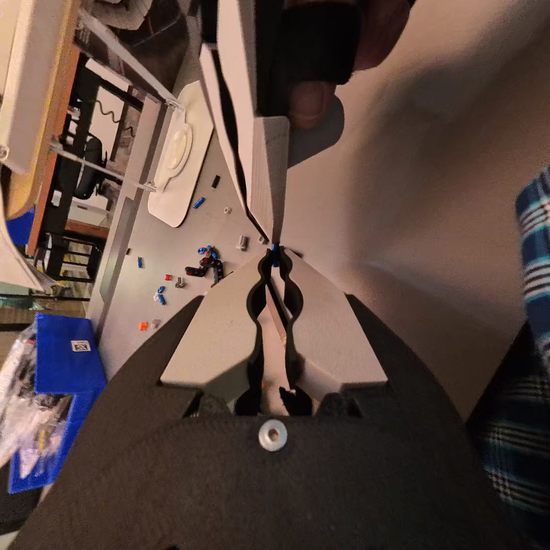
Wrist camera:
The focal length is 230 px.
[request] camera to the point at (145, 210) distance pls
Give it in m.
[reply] 0.455 meters.
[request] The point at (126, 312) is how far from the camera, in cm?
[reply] 44.7 centimeters.
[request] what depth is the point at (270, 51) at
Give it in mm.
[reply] 77 millimeters.
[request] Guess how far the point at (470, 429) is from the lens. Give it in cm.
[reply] 11.6 centimeters.
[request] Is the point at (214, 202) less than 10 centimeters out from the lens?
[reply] No.
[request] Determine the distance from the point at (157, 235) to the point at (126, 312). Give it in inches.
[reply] 6.8 inches.
